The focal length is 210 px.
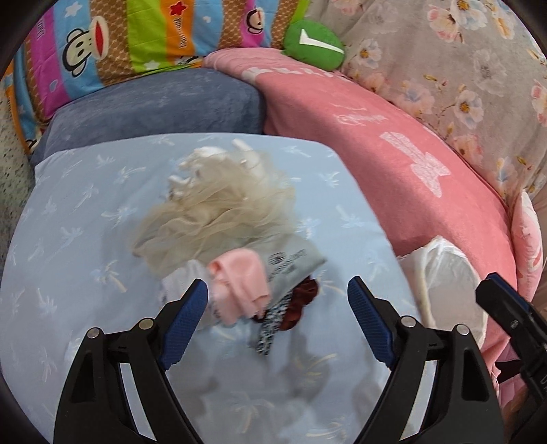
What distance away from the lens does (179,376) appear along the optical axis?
139mm

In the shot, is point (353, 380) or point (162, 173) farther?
point (162, 173)

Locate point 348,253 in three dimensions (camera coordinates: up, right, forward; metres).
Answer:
(-0.041, 0.095, 0.270)

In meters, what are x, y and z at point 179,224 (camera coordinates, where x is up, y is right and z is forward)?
(-0.001, -0.092, 0.183)

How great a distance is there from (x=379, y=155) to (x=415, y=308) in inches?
12.63

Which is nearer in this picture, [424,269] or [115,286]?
[115,286]

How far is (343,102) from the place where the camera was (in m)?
0.55

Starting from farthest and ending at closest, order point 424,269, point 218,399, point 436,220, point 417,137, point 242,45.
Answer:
point 242,45 > point 417,137 > point 436,220 > point 424,269 > point 218,399

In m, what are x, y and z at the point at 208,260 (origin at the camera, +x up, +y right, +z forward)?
(-0.038, -0.072, 0.204)

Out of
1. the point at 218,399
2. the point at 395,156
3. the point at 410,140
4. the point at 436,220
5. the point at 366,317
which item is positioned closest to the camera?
the point at 366,317

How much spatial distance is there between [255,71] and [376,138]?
18.41 inches

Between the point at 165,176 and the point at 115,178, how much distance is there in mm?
91

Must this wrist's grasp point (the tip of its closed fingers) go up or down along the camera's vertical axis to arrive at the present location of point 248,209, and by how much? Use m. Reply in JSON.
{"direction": "up", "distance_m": 0.048}

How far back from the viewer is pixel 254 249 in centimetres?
19.6

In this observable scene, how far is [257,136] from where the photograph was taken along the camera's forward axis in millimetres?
389

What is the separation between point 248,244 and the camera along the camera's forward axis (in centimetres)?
21.2

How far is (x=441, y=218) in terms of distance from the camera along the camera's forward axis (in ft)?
1.13

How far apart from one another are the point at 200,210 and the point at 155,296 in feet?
0.33

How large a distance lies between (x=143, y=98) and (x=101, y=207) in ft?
1.43

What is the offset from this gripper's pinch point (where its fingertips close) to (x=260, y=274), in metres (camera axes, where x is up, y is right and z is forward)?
(-0.005, -0.013, 0.030)

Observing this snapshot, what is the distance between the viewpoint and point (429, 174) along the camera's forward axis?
0.42 metres

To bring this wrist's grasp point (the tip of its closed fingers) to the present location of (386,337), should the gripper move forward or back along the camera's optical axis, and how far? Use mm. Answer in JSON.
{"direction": "back", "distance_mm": 66}

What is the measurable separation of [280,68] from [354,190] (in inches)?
24.40

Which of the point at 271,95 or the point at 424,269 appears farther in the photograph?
the point at 271,95

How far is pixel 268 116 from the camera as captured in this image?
64.3 centimetres

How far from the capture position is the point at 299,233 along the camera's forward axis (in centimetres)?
27.1

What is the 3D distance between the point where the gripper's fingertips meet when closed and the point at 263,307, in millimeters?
42
